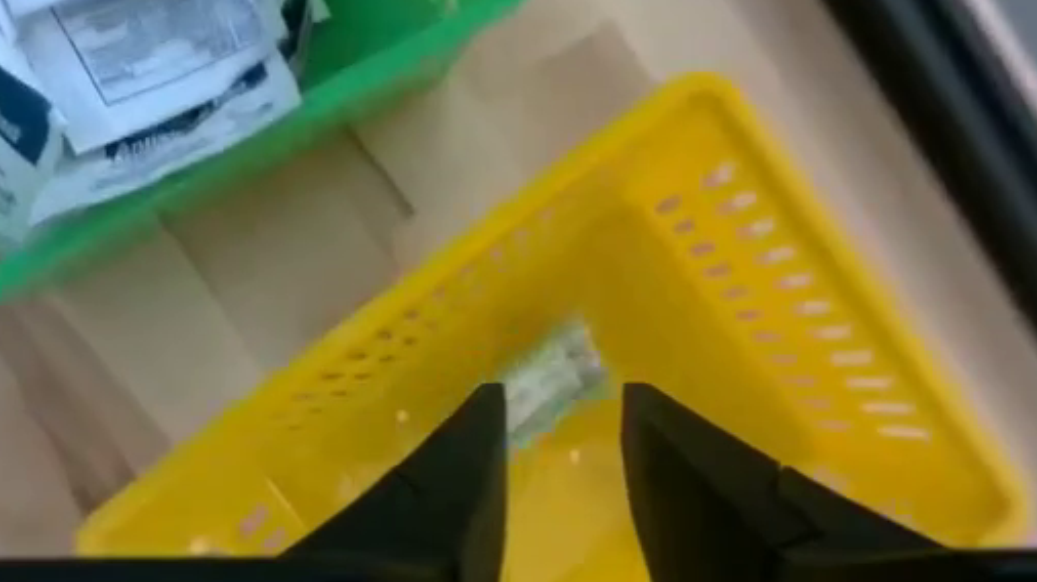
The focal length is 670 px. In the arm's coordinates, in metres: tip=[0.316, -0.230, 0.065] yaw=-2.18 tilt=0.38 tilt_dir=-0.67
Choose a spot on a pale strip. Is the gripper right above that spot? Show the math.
Pale strip: at (552, 384)
Going straight down, the gripper lands at: (552, 388)
Gap right in the picture ~ 0.000 m
Gap up in the picture ~ 0.001 m
Picture right, in the arm's axes = (cos(yaw), sin(yaw)) = (cos(-2.18), sin(-2.18)) = (-0.572, -0.820)
Picture up, in the arm's axes = (-sin(yaw), cos(yaw)) = (0.820, -0.572)
Move = gap right * picture right + gap up * picture up = 0.000 * (-0.572, -0.820) + 0.001 * (0.820, -0.572) = (0.001, -0.001) m
Target = tip + move = (0.316, -0.230) + (0.001, -0.001) = (0.317, -0.231) m
Distance to move = sqrt(0.001**2 + (-0.001)**2) = 0.001 m
Lined up (within 0.02 m)? 0.001 < 0.02, so yes
